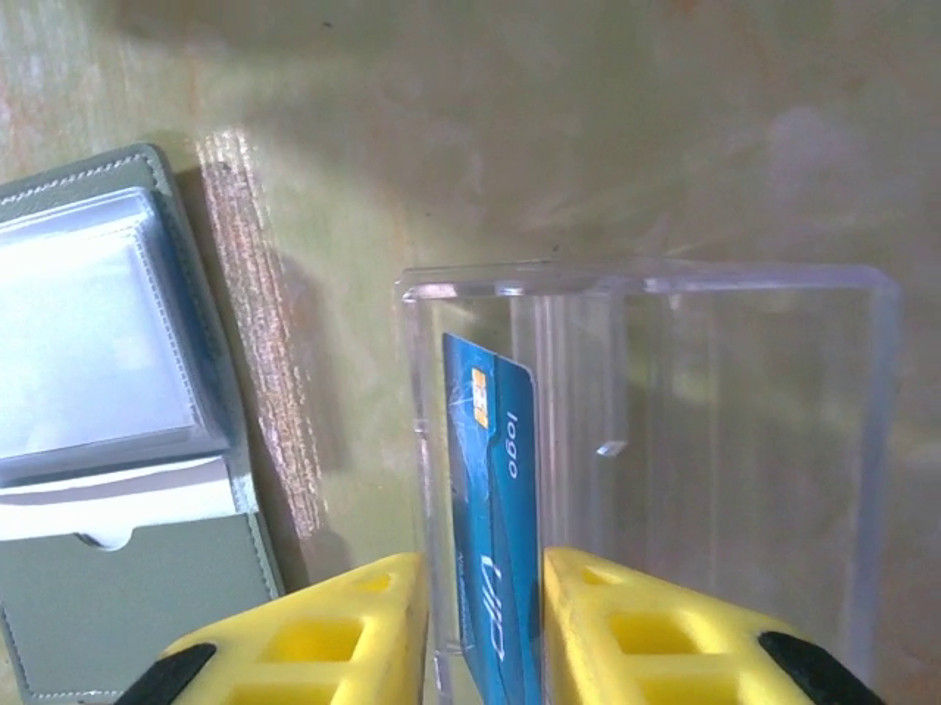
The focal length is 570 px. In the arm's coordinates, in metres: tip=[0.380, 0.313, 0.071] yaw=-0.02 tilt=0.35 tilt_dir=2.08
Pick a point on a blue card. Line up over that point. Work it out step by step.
Blue card: pixel (493, 485)
Where the gripper would land: (491, 558)
Offset right in the image ≈ 0.000 m
Offset up in the image ≈ 0.013 m
Image right, in the arm's axes = (cos(yaw), sin(yaw)) = (cos(-0.02), sin(-0.02)) = (1.000, -0.020)
Image up, in the arm's axes = (-sin(yaw), cos(yaw)) = (0.020, 1.000)
Move = offset right · image right + offset up · image up = 0.000 · (1.000, -0.020) + 0.013 · (0.020, 1.000) = (0.000, 0.013) m
Target = tip + move = (0.380, 0.313) + (0.000, 0.013) = (0.380, 0.326) m
Distance to move = √(0.000² + 0.013²) = 0.013 m
Already lined up (within 0.02 m)? 0.013 < 0.02, so yes
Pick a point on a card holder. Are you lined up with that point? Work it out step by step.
Card holder: pixel (111, 441)
Where the gripper would land: (491, 558)
Offset right in the image ≈ -0.113 m
Offset up in the image ≈ 0.006 m
Image right, in the arm's axes = (cos(yaw), sin(yaw)) = (cos(-0.02), sin(-0.02)) = (1.000, -0.020)
Image up, in the arm's axes = (-sin(yaw), cos(yaw)) = (0.020, 1.000)
Move = offset right · image right + offset up · image up = -0.113 · (1.000, -0.020) + 0.006 · (0.020, 1.000) = (-0.113, 0.008) m
Target = tip + move = (0.380, 0.313) + (-0.113, 0.008) = (0.267, 0.321) m
Distance to move = √((-0.113)² + 0.008²) = 0.113 m
Lined up (within 0.02 m)? 0.113 ≥ 0.02, so no
